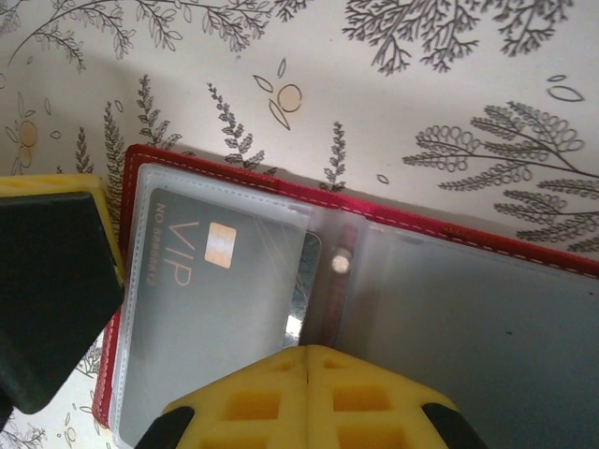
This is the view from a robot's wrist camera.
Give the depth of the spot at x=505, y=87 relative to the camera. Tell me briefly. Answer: I'd say 0.076 meters.
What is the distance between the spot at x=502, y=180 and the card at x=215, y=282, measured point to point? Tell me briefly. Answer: Close to 0.079 meters.
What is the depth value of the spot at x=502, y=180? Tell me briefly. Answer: 0.077 meters from the camera.
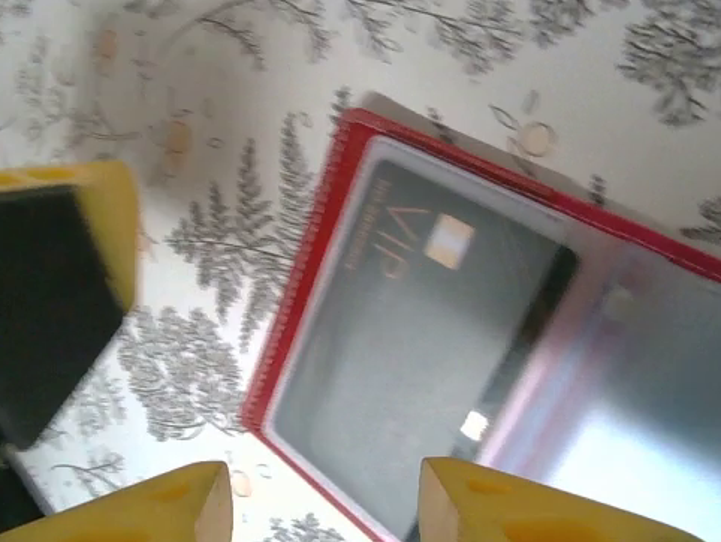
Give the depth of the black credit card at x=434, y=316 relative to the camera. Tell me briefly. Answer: I'd say 0.141 meters.
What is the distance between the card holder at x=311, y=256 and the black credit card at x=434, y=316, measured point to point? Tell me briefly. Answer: Close to 0.041 meters.
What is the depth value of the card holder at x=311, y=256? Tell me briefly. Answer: 0.163 meters from the camera.
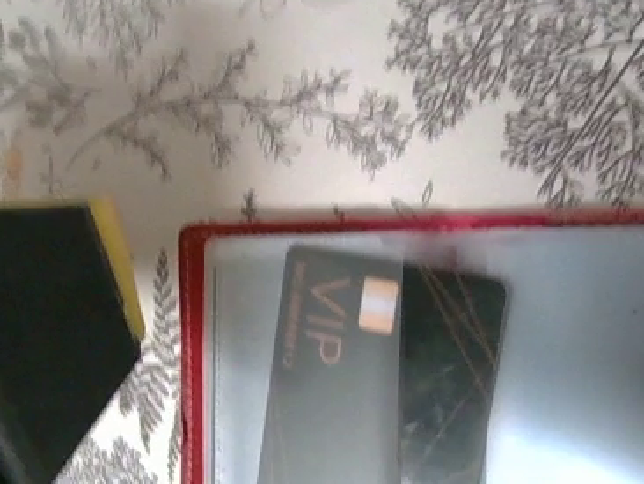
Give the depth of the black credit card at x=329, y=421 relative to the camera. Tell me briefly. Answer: I'd say 0.167 meters.
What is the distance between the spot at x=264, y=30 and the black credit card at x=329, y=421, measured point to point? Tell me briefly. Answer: Close to 0.103 meters.
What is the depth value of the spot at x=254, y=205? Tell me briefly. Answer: 0.186 meters from the camera.
